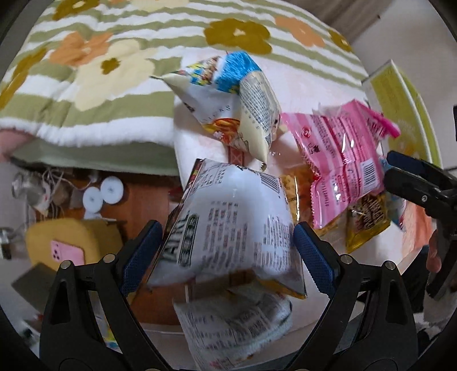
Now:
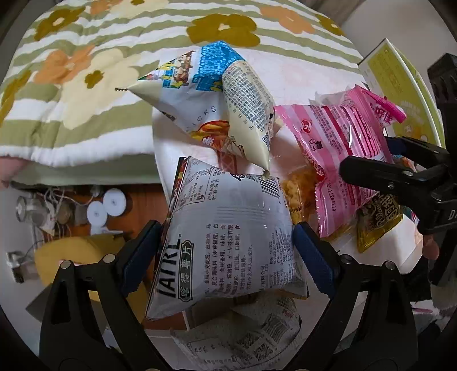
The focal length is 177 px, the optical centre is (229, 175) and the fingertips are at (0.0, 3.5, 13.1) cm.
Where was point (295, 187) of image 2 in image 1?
[292, 181]
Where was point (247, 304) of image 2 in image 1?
[243, 285]
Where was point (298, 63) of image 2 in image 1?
[305, 75]
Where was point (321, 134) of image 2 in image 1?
[319, 140]
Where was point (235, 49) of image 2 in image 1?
[250, 56]
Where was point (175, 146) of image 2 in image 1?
[190, 134]
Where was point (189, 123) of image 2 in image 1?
[206, 117]
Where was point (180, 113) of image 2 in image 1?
[199, 107]
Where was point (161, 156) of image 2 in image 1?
[179, 141]
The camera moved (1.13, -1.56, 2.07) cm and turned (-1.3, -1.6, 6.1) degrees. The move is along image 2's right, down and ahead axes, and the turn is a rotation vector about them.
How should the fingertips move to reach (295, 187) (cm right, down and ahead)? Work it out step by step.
Same point in image 1: (292, 181)
Lens distortion: small
With the camera's turn undone = (292, 181) rotated by (1.3, 1.6, -6.1) degrees = (298, 170)
Parallax in y = 170 - 187 = -17 px
Pixels from centre = 170 - 175 = -5 px
Depth = (focal length × move down - pixels from centre × move ahead) / parallax = (177 × (-1.56) - (-5) × 2.07) / (-17) = (-276.12 - (-10.35)) / (-17) = -265.77 / (-17) = 15.6 cm
Right of the camera ≈ 6.2 cm
Down from the camera ≈ 1.1 cm
Offset = (right, down, depth) - fingertips = (6.2, 1.1, 15.6) - (0.0, 3.5, 13.1) = (6.2, -2.4, 2.5) cm
Would closing now pinch that exact spot? no
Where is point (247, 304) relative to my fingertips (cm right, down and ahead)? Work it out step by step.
Same point in image 1: (243, 285)
Lens distortion: too large to triangulate
Depth by eye ≈ 11.6 cm
Right of the camera ≈ 1.5 cm
Down from the camera ≈ 10.7 cm
Offset = (right, down, depth) - fingertips = (1.5, 10.7, 11.6) - (0.0, 3.5, 13.1) = (1.5, 7.2, -1.5) cm
Would closing now pinch that exact spot? no
